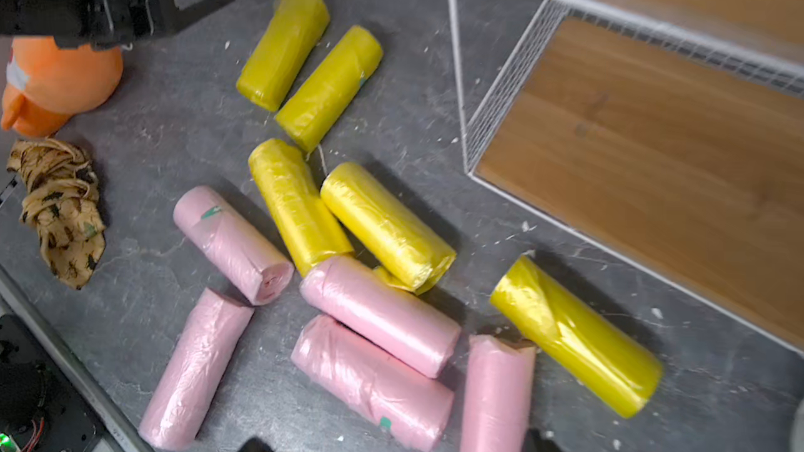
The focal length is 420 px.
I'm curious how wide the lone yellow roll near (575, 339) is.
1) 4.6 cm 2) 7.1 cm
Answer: 1)
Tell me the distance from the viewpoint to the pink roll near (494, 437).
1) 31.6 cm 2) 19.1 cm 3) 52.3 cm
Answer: 1)
